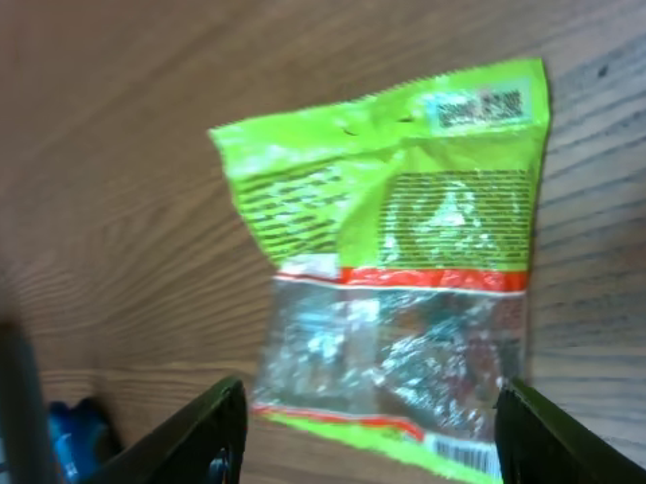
<question>Which is safer from a crop that removes the bottom part of the photo, the packet located at (x=400, y=256) or the barcode located at (x=464, y=459)?</question>
<answer>the packet</answer>
<question>Counting everything to the gripper's left as seen by the camera, is the barcode located at (x=464, y=459) one of the things counted?</question>
<answer>no</answer>
<question>Is 'go left' good advice for getting the gripper to the barcode located at (x=464, y=459), judging by the camera view?</question>
<answer>no</answer>
